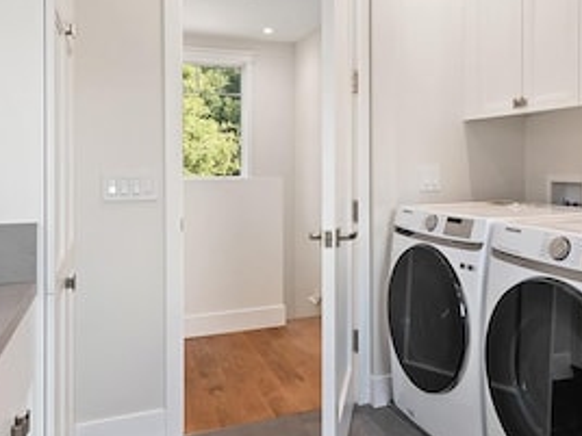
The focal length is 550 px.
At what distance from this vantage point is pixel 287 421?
2.60 meters

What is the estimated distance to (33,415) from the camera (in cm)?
155

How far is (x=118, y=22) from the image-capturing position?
217 cm

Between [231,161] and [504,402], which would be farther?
[231,161]

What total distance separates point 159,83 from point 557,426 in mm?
1851

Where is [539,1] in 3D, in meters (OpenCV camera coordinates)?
(1.01, -0.88, 2.01)

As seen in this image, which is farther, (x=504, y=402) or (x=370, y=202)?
(x=370, y=202)

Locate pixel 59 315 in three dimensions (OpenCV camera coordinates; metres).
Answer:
(-0.64, 0.26, 1.68)

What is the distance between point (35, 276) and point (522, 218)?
1.52 meters

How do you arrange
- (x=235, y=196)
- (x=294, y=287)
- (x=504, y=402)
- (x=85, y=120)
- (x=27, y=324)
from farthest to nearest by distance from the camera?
(x=294, y=287) > (x=235, y=196) > (x=85, y=120) > (x=504, y=402) > (x=27, y=324)

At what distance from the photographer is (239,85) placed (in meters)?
5.62

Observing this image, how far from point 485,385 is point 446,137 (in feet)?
3.84

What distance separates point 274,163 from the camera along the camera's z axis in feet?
18.7

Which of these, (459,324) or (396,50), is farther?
(396,50)

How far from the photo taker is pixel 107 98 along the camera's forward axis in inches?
86.7

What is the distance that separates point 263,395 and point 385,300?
0.82 metres

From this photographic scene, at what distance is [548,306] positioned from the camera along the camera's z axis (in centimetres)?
159

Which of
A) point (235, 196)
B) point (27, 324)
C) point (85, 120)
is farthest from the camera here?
point (235, 196)

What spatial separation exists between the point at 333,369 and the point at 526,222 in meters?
0.79

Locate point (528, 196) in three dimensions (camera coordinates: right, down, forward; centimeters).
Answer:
(121, -12, 264)

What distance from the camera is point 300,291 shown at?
4788 mm

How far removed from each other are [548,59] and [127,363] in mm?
2067

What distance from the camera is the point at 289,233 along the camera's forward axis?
204 inches
